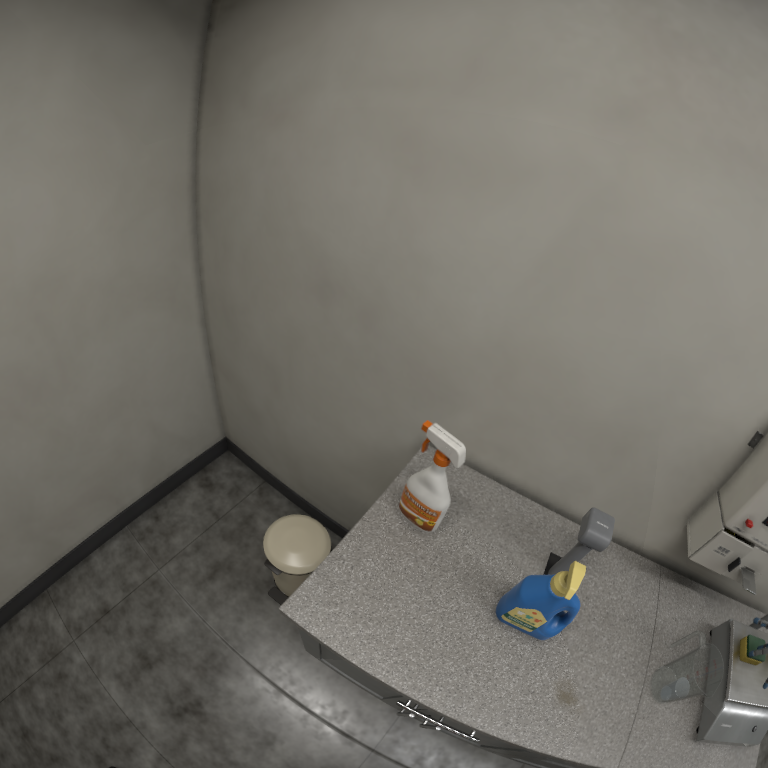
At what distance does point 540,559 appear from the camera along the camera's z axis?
0.70 meters

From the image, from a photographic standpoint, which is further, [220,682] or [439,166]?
[220,682]

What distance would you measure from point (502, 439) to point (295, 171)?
2.859ft

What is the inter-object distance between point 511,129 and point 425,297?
0.41 m

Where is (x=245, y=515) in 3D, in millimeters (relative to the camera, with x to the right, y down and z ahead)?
(-687, 653, 1578)

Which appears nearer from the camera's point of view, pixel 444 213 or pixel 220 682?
pixel 444 213

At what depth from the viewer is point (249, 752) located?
2.347ft

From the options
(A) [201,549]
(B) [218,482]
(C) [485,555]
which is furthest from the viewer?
(B) [218,482]

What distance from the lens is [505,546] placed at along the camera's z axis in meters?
0.73

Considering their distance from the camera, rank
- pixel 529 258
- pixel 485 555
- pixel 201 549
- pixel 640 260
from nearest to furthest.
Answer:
pixel 640 260 < pixel 529 258 < pixel 485 555 < pixel 201 549

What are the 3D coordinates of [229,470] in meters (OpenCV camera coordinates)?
(-0.847, 0.474, 1.770)

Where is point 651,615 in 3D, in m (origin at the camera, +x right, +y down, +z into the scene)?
(0.667, 0.577, 0.564)

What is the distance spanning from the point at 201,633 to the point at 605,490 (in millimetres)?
1553

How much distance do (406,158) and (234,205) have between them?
63.6 centimetres

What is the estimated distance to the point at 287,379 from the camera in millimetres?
1218

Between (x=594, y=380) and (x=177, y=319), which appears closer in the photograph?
(x=594, y=380)

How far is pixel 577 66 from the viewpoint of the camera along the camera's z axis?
36.5 cm

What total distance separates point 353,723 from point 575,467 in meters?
1.24

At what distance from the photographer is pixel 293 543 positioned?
1.14 meters

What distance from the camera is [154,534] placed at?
1.36 meters

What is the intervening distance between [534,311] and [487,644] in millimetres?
670

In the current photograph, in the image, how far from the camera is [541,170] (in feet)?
1.67

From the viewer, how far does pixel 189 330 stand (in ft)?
4.38
